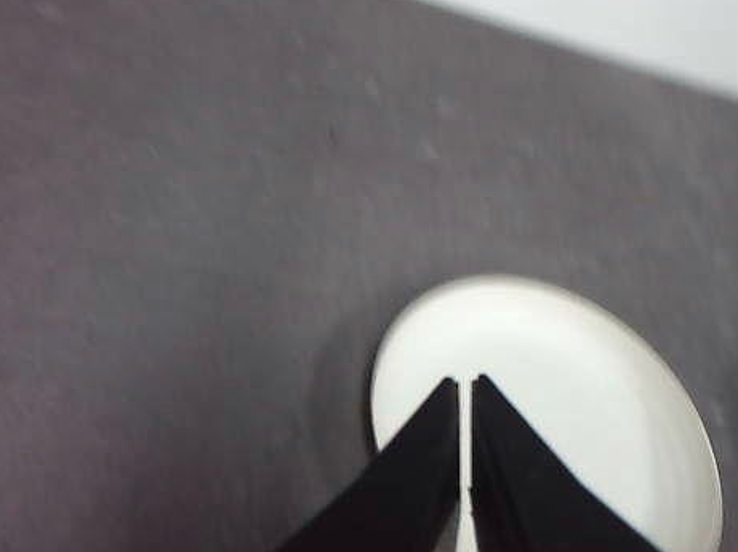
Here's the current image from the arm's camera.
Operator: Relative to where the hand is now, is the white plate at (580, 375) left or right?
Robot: Right
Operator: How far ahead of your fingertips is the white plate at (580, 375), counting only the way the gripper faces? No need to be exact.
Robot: 29 centimeters
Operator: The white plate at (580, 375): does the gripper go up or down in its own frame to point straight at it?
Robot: Down
